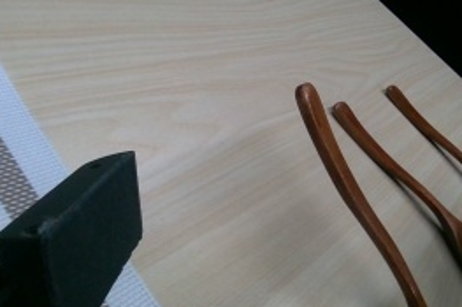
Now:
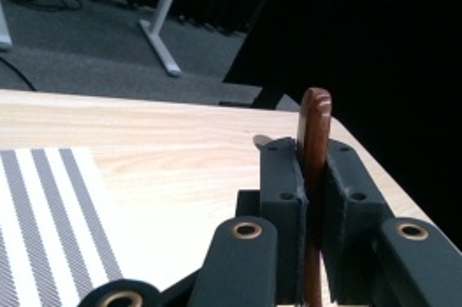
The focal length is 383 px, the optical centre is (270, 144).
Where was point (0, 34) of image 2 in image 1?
out of view
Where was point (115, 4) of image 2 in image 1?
out of view
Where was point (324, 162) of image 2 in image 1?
on the gripper
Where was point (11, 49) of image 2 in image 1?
out of view
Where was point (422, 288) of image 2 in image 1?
on the gripper
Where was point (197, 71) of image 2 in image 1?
out of view
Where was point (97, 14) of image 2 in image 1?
out of view
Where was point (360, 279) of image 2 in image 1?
on the gripper
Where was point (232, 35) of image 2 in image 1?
out of view
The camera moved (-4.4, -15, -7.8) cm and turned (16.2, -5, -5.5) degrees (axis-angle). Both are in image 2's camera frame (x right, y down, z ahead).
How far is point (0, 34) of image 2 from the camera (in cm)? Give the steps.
Match in image 1: out of view, so can't triangulate
Estimated depth ~ 146.5 cm
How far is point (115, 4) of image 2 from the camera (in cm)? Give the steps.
Match in image 1: out of view, so can't triangulate
Estimated depth ~ 226.7 cm
